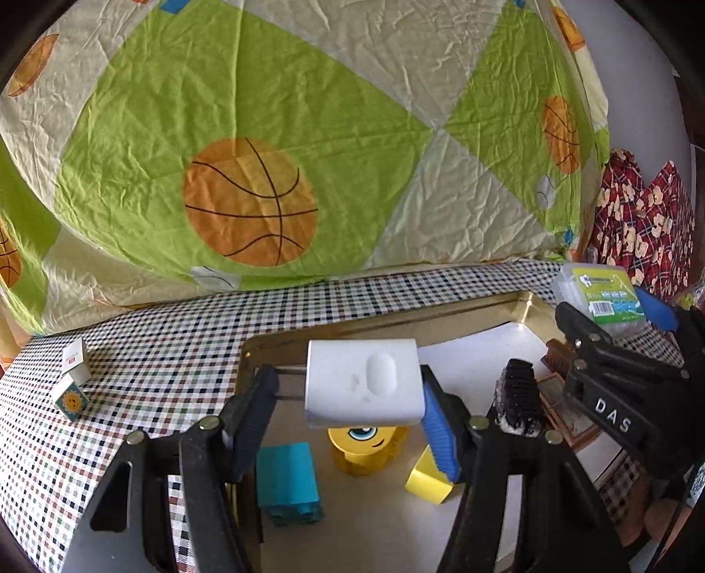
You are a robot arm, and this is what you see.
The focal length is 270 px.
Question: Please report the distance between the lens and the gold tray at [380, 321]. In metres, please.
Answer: 0.218 m

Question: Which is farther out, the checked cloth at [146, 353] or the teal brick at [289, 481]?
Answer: the checked cloth

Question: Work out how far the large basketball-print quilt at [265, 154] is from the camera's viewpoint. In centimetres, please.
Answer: 25.3 cm

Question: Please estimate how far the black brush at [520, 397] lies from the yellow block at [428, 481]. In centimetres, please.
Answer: 7.8 cm

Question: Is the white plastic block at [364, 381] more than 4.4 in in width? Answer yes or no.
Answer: no

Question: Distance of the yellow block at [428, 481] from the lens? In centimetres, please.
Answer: 11.2 cm

